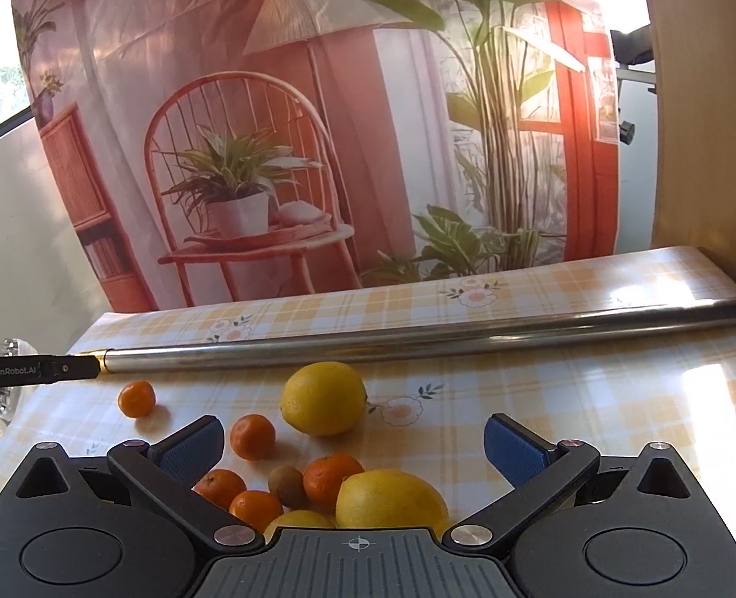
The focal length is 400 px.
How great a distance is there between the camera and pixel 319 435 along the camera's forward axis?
273 mm

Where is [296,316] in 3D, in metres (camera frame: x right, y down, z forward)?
(-0.079, 0.019, 0.445)

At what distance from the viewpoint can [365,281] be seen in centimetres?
79.5

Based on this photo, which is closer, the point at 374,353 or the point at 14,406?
the point at 374,353

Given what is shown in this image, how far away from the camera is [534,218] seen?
2.121ft

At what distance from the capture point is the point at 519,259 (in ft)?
2.26

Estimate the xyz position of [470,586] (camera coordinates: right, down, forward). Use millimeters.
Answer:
(15, 39, 43)

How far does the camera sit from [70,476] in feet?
0.20

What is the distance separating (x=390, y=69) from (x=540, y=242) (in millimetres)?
388

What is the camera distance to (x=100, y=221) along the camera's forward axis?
0.80 meters

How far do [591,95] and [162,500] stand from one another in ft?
2.32

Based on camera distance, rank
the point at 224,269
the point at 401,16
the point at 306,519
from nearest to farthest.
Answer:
the point at 306,519 < the point at 401,16 < the point at 224,269

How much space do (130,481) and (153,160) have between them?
817 millimetres

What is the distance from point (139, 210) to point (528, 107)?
2.624ft

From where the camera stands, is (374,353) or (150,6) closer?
(374,353)

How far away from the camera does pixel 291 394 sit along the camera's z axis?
0.27m

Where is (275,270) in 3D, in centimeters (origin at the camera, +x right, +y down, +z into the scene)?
(-18.9, -5.9, 80.8)

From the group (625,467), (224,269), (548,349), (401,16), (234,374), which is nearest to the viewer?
(625,467)

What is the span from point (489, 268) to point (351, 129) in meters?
0.35

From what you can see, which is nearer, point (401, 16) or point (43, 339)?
point (401, 16)

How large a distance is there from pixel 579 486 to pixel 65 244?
1375mm

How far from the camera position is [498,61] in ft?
1.71

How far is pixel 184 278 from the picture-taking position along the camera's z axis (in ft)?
2.84
